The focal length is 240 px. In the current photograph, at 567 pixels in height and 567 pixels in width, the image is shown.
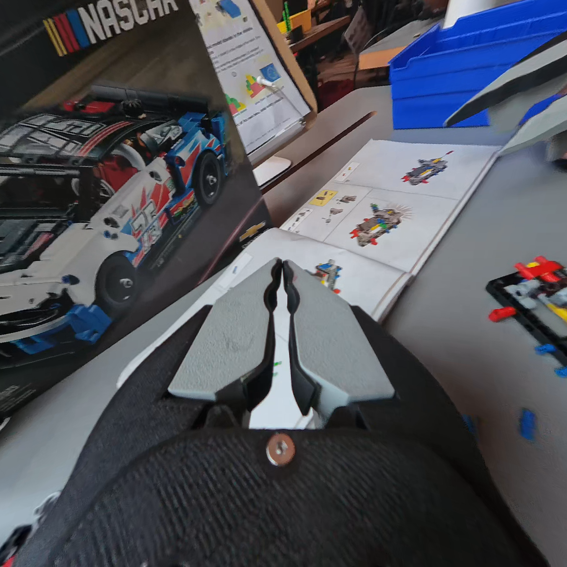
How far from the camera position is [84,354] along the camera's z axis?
28.0cm

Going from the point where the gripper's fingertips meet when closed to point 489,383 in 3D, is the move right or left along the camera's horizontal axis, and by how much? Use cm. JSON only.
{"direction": "right", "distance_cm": 14.4}

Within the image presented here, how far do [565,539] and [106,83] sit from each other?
40.1 cm

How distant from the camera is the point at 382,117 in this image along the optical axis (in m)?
0.50

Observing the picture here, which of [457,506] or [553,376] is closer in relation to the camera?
[457,506]

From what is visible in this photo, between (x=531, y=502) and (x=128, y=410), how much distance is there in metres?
0.20

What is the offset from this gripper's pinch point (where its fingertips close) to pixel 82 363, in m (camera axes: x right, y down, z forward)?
(-0.240, 0.111, 0.131)

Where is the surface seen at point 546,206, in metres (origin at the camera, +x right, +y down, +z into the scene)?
(0.270, -0.079, 0.244)

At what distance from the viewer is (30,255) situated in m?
0.21

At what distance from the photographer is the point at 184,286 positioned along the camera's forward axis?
1.020 ft

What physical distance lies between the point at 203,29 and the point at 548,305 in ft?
1.71

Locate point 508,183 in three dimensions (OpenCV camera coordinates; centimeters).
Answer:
(26.6, -11.8, 28.1)

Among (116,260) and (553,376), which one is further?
(116,260)

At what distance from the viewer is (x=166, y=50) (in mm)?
193

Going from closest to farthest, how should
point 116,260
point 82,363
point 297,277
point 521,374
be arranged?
point 297,277
point 521,374
point 116,260
point 82,363

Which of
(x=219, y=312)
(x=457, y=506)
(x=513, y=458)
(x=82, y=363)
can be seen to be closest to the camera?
(x=457, y=506)

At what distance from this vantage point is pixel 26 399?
0.27m

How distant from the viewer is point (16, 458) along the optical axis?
0.23 m

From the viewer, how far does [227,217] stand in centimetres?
29.8

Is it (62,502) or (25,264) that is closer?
(62,502)

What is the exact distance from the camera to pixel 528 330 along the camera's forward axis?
178mm

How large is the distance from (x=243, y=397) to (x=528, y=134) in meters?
0.29

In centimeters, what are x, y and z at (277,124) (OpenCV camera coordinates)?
(-1.0, -26.3, 39.3)

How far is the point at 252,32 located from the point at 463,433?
54.4 centimetres

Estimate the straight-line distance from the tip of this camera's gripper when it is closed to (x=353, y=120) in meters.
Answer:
0.55

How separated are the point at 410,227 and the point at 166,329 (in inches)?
12.27

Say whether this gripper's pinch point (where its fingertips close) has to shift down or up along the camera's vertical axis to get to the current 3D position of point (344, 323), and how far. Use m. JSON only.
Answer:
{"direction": "down", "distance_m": 0.030}
